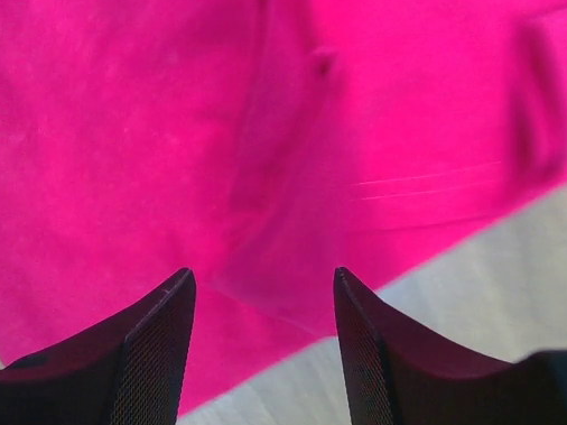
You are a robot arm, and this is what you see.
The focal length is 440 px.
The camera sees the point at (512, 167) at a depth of 0.19 meters.
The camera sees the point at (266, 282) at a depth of 0.20 meters.
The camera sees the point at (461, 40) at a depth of 0.18 meters.
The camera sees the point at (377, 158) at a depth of 0.19 meters.
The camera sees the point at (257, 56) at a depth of 0.17 meters.
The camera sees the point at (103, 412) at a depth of 0.07 meters.
